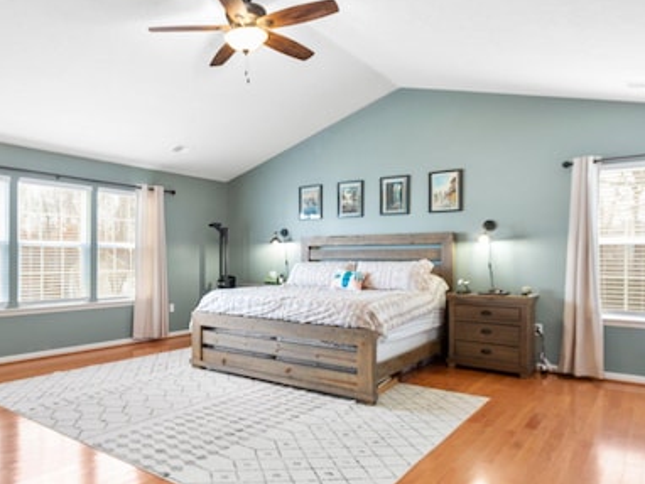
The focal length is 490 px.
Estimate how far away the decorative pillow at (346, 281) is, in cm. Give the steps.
Edges: (332, 278), (364, 282)
True size ~ 36.9 cm
Size in the image = sqrt((364 - 332)**2 + (282 - 278)**2) = 32 px
Depth = focal length * true size / size in the image = 490 * 36.9 / 32 = 565.0 cm
